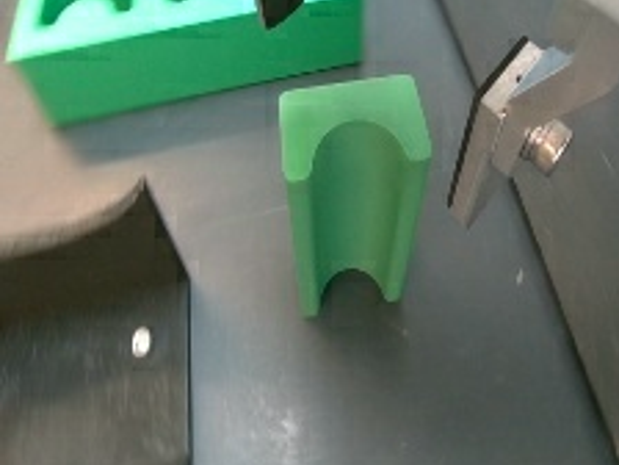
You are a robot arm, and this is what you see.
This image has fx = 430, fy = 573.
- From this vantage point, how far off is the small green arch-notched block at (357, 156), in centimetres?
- 19.2cm
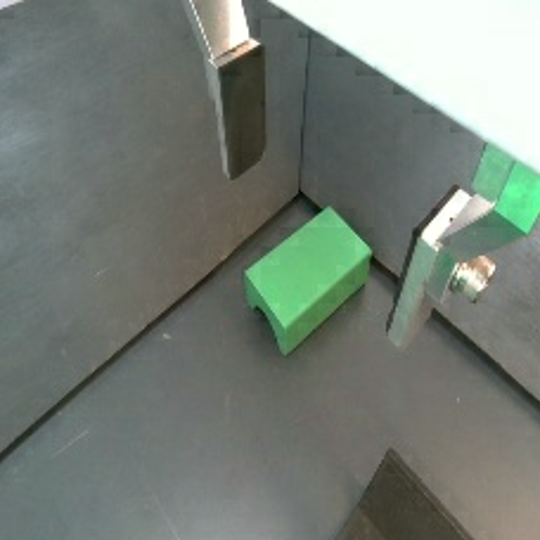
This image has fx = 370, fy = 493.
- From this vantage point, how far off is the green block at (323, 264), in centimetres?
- 32.5cm
